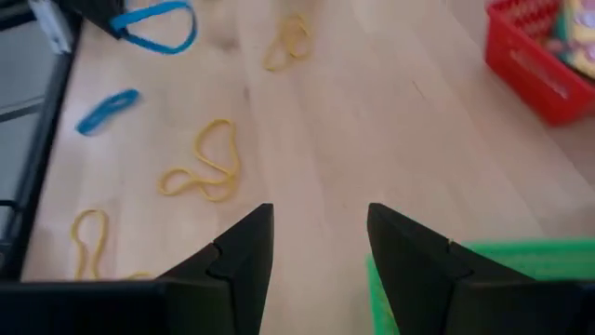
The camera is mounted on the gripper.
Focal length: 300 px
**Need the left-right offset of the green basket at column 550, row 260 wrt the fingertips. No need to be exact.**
5 inches right

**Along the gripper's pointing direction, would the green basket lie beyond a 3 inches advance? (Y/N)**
N

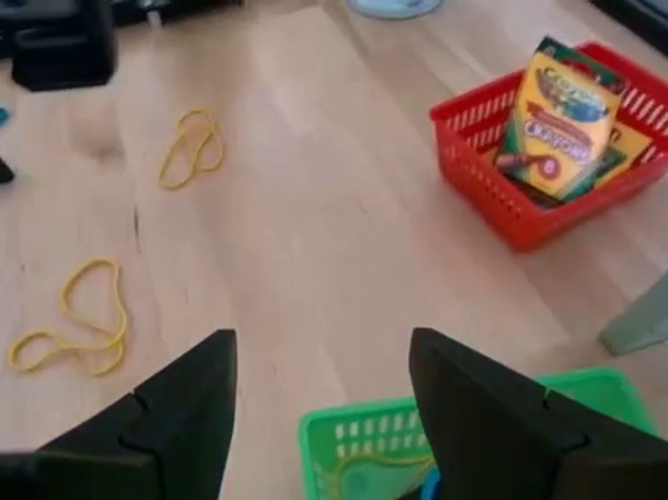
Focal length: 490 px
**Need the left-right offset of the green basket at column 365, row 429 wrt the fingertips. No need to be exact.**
1 inch right

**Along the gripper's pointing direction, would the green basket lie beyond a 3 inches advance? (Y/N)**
Y

